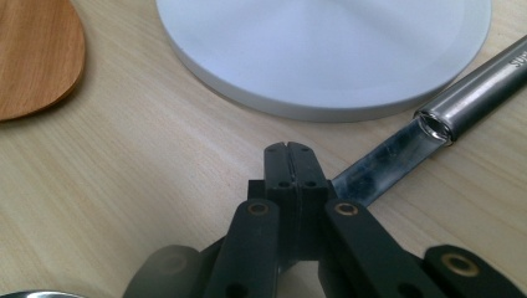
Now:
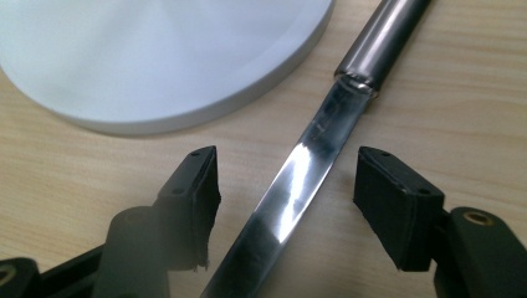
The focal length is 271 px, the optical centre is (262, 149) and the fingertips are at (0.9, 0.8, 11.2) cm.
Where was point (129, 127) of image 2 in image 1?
[236, 93]
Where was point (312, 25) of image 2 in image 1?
[435, 83]
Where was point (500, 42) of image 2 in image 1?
out of view
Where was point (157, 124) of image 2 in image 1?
[261, 102]
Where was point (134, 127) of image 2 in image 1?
[240, 95]
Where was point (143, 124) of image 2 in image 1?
[249, 96]
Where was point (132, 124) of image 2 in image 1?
[239, 91]
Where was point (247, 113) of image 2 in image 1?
[342, 130]
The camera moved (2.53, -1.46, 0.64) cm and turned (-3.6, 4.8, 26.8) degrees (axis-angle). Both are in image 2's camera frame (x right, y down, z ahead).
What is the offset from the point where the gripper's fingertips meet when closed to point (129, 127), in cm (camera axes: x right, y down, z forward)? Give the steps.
In image 1: (236, 93)
Lens distortion: small
Without the rotation = (236, 93) rotated by (3.6, -4.8, -26.8) degrees = (186, 98)
Shift in x = 186 - 129 = 57 px
Pixels from centre = 186 - 262 = -76 px
Depth = (focal length * move right - pixels from centre * move ahead) / shift = (271 * 2.53 - (-76) * 0.64) / 57 = (685.63 - (-48.64)) / 57 = 734.27 / 57 = 12.9 cm
Right of the camera = (x - centre x) * depth / focal length = (129 - 262) * 12.9 / 271 = -6.3 cm
Down from the camera = (y - centre y) * depth / focal length = (127 - 149) * 12.9 / 271 = -1.0 cm
Offset = (right, down, depth) - fingertips = (-6.3, -1.0, 12.9) - (0.9, 0.8, 11.2) = (-7.2, -1.8, 1.7) cm
Between the fingers? no
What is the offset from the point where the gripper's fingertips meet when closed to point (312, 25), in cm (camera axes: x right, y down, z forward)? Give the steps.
In image 1: (435, 83)
Lens distortion: small
Without the rotation = (435, 83) rotated by (3.6, -4.8, -26.8) degrees = (359, 3)
Shift in x = 359 - 312 = 47 px
Pixels from centre = 359 - 262 = 97 px
Depth = (focal length * move right - pixels from centre * move ahead) / shift = (271 * 2.53 - 97 * 0.64) / 47 = (685.63 - 62.08) / 47 = 623.55 / 47 = 13.3 cm
Right of the camera = (x - centre x) * depth / focal length = (312 - 262) * 13.3 / 271 = 2.5 cm
Down from the camera = (y - centre y) * depth / focal length = (25 - 149) * 13.3 / 271 = -6.1 cm
Offset = (right, down, depth) - fingertips = (2.5, -6.1, 13.3) - (0.9, 0.8, 11.2) = (1.6, -6.9, 2.1) cm
Between the fingers? no
